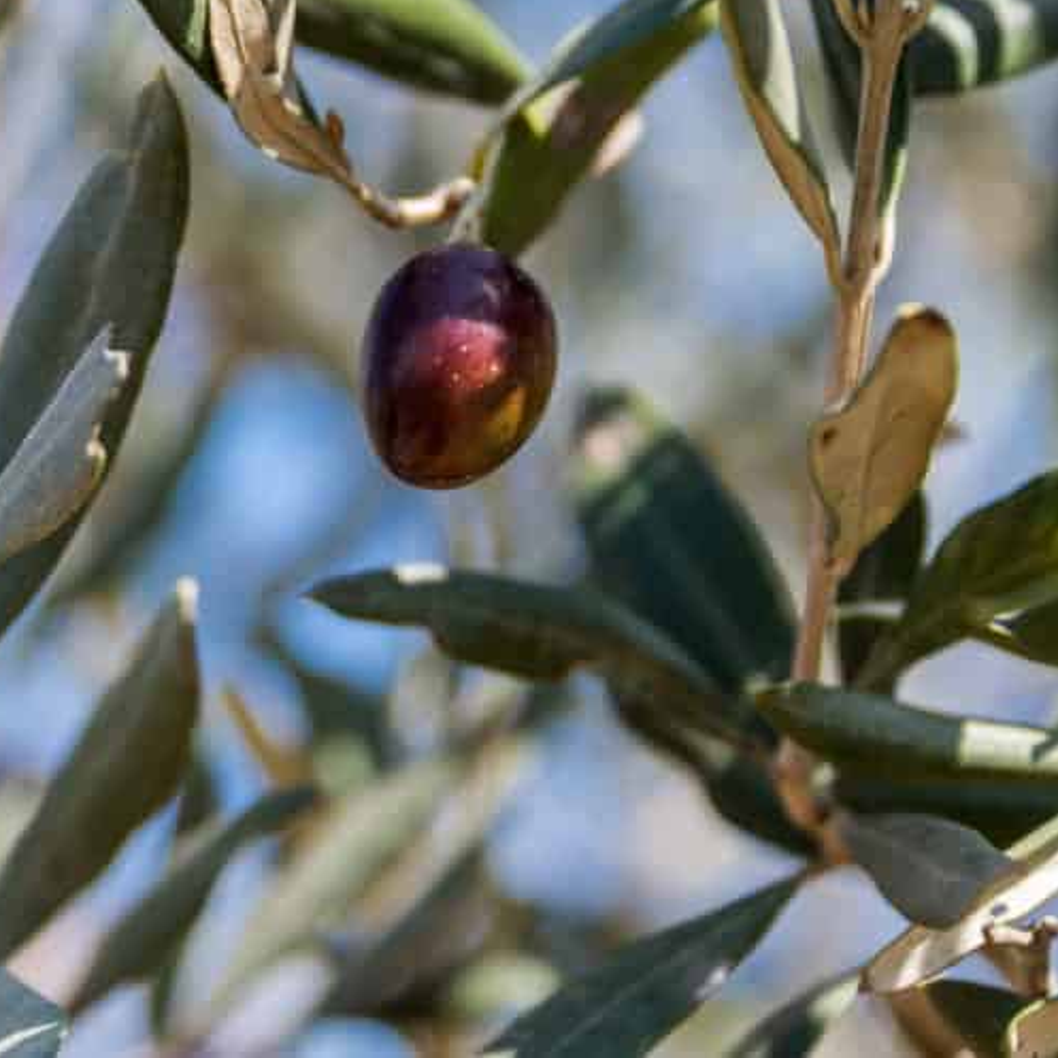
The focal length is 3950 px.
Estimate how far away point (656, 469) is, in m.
0.366
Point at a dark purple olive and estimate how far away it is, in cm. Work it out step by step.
Location: (456, 365)
Opposite edges: (426, 486), (486, 248)
Span in the image = √((486 − 426)² + (486 − 248)²) = 245 px
Real span ≈ 1.9 cm
Depth = focal length × real span / span in the image = 3950 × 1.9 / 245 = 30.6 cm
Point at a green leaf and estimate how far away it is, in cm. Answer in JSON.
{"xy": [47, 348], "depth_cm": 32.6}
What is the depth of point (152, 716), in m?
0.349
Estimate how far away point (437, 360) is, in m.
0.306
